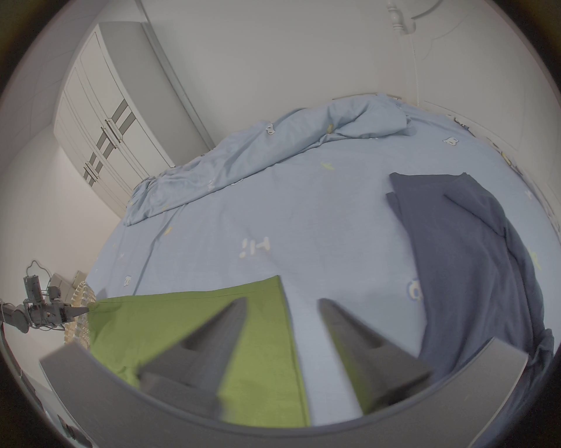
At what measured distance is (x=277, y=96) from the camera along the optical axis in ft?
3.21

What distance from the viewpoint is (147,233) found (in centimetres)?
40.9

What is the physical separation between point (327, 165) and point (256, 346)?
335mm

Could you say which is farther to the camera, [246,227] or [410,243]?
[246,227]

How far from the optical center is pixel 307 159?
14.00 inches

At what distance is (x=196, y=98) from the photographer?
964mm

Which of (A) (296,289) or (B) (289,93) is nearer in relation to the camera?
(A) (296,289)

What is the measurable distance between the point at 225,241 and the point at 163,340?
0.613 ft

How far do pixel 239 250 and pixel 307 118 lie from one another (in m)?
0.40

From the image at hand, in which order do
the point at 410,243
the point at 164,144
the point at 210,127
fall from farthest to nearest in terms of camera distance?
1. the point at 210,127
2. the point at 164,144
3. the point at 410,243

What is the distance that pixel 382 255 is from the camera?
0.494 ft

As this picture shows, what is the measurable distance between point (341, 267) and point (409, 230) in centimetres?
9.6

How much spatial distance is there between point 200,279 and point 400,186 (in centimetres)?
34.3

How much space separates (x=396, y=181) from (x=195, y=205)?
472mm

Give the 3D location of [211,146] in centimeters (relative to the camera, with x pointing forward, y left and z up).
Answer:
(130.1, 67.1, 75.4)

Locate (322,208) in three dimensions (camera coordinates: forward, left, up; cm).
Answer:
(22.9, -6.5, 2.5)

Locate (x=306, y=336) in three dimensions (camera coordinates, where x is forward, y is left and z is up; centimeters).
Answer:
(12.5, -2.5, -10.8)

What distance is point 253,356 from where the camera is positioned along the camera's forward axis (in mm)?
121

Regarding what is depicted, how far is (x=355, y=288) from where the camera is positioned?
0.456 ft

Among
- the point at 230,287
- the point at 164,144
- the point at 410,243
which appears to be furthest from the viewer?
the point at 164,144

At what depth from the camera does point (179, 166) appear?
29.76 inches

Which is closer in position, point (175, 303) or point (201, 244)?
point (175, 303)

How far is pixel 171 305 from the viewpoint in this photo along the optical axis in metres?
0.19
